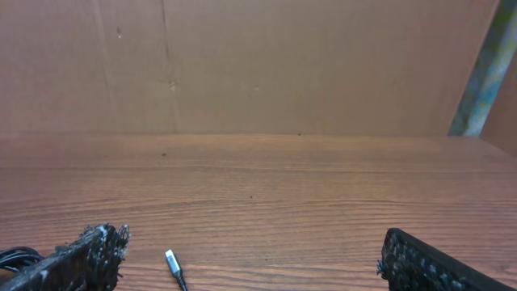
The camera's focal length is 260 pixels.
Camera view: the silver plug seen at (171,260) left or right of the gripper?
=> I'm going with left.
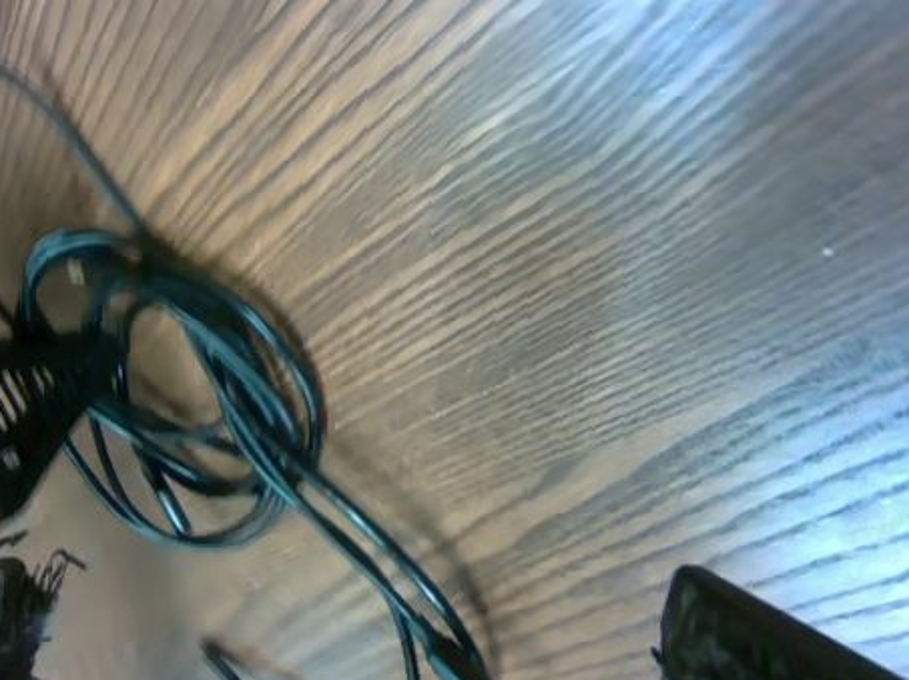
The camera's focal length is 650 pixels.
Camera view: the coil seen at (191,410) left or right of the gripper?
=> I'm going with left.
